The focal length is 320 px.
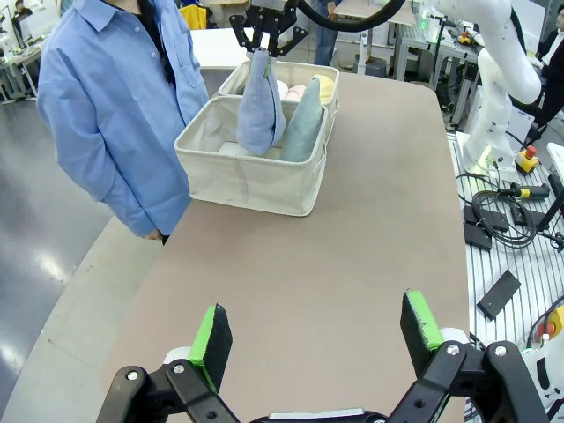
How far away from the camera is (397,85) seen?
1031mm

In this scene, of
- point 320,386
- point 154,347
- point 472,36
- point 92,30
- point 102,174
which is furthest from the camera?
point 472,36

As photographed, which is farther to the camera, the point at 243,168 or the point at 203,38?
the point at 203,38

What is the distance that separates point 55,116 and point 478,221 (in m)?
1.091

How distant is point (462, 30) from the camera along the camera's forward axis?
80.53 inches

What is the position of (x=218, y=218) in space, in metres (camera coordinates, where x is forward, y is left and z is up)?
(0.653, 0.127, -0.006)

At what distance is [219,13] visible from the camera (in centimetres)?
349.4

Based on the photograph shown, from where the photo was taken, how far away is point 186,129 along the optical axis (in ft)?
2.100

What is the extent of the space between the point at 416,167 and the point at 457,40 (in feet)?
6.162

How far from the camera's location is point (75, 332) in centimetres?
133.6

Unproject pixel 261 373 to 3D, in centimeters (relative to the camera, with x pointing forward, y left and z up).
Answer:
(45.1, 2.9, -24.3)

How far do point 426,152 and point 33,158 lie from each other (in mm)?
3217

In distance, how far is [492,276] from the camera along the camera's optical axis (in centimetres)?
69.2

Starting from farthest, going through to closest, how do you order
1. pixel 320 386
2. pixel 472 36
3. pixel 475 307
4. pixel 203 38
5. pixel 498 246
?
1. pixel 472 36
2. pixel 203 38
3. pixel 498 246
4. pixel 475 307
5. pixel 320 386

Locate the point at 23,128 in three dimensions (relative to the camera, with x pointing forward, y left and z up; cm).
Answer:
(282.1, 306.2, 103.8)

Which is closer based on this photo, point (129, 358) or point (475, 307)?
point (129, 358)

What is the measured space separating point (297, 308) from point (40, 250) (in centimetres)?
200.4

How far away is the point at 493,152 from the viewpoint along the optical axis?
0.888 meters

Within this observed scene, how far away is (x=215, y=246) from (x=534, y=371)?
680 mm

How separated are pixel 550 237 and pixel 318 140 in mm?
737

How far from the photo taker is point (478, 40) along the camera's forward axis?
5.908 feet

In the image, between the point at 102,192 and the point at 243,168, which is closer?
the point at 243,168

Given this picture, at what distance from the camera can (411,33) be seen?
193.6 centimetres
